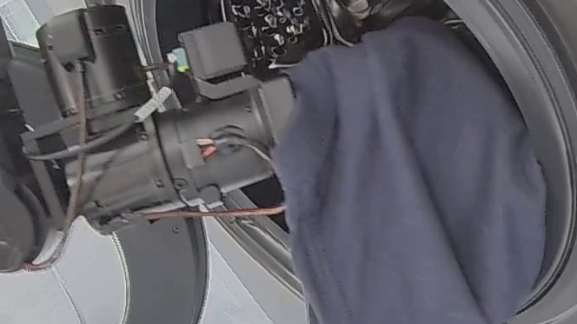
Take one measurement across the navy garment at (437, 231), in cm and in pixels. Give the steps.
True size ≈ 11.2 cm
Opposite edges: (293, 259), (544, 211)
Size in the image = √((544 - 293)² + (259 - 211)²) = 256 px
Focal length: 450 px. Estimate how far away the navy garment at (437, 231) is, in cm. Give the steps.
Depth = focal length × true size / size in the image = 450 × 11.2 / 256 = 19.7 cm
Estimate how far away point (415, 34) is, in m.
0.192
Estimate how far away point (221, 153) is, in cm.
23.1
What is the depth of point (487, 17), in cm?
14.2
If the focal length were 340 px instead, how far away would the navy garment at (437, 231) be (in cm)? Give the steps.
Depth = focal length × true size / size in the image = 340 × 11.2 / 256 = 14.9 cm
